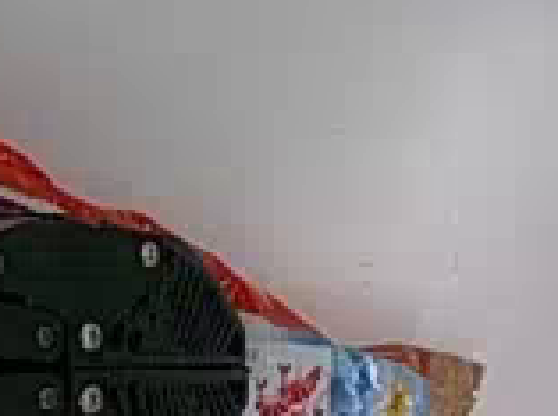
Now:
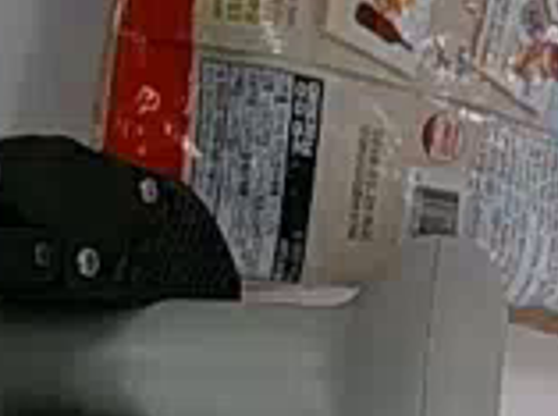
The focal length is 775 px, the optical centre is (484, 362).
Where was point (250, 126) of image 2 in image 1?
out of view
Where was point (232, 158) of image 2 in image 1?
out of view
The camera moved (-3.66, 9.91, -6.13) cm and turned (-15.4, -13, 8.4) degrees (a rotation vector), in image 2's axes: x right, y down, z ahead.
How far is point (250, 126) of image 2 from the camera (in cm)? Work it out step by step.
In image 1: out of view, so can't triangulate
Estimated depth ≈ 21.7 cm
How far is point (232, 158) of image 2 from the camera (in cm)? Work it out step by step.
In image 1: out of view, so can't triangulate
Estimated depth ≈ 21.7 cm
